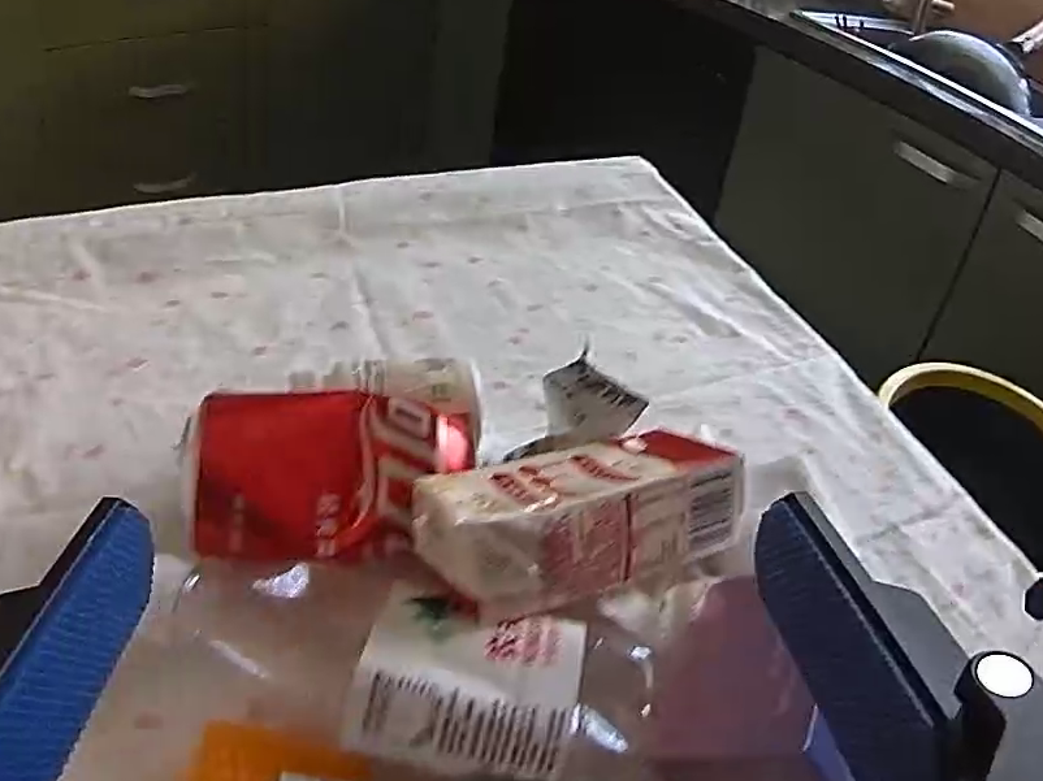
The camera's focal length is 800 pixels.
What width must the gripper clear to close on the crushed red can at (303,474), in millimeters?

Just about 87 millimeters.

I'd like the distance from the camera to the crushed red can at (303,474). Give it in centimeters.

Roughly 28.3 centimeters.

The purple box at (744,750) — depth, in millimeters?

Somewhere near 187 millimeters.

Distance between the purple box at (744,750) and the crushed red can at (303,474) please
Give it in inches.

I get 7.0 inches.

